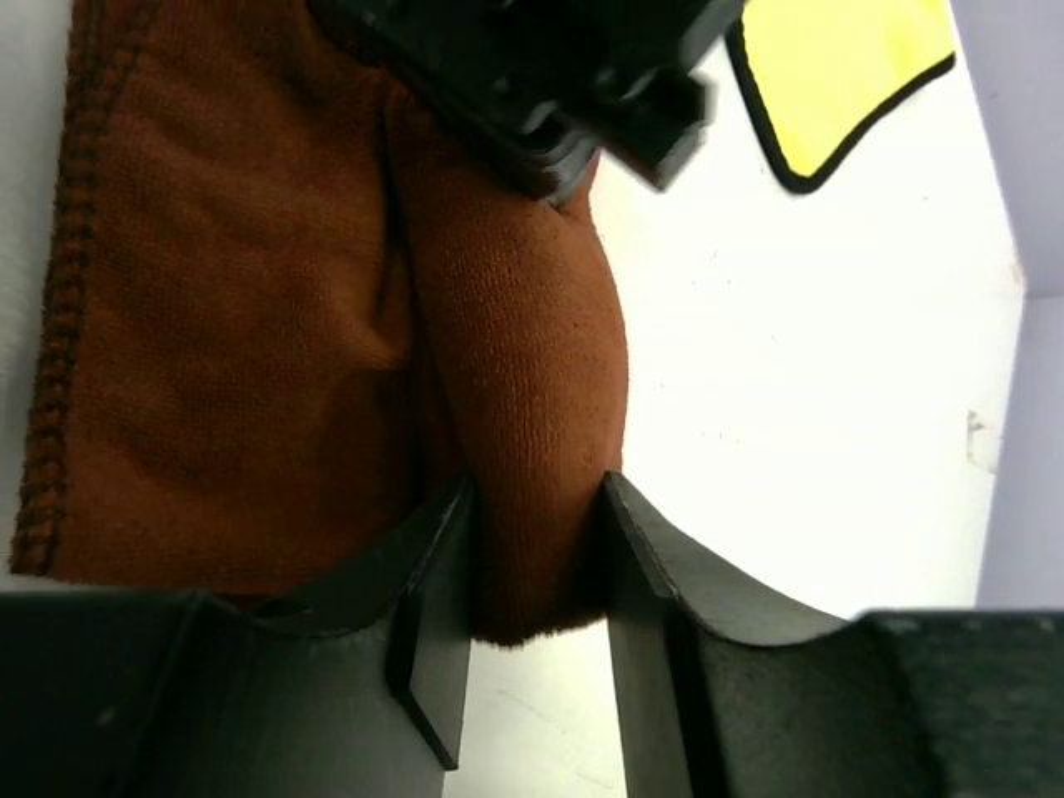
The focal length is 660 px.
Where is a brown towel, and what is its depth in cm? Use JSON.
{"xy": [251, 300], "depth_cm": 14.0}
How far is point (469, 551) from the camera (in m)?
0.13
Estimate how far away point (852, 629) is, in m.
0.04
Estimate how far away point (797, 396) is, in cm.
33.5
